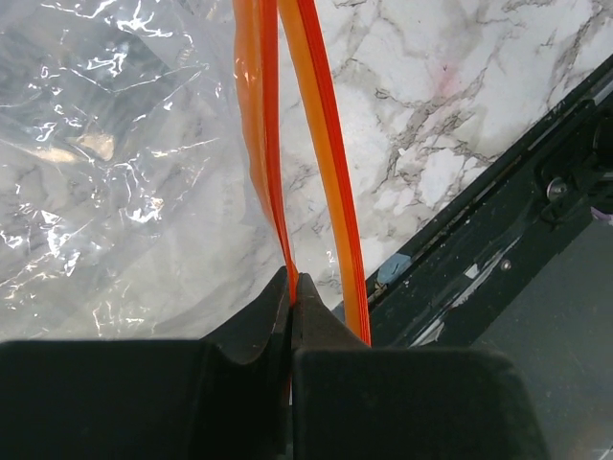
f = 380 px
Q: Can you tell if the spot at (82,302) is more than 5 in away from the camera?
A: yes
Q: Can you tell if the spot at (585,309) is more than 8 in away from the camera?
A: yes
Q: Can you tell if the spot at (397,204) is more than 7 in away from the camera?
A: yes
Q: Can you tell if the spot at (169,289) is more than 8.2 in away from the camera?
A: yes
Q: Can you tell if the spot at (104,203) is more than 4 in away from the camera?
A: yes
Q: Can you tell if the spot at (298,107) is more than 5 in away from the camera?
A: yes
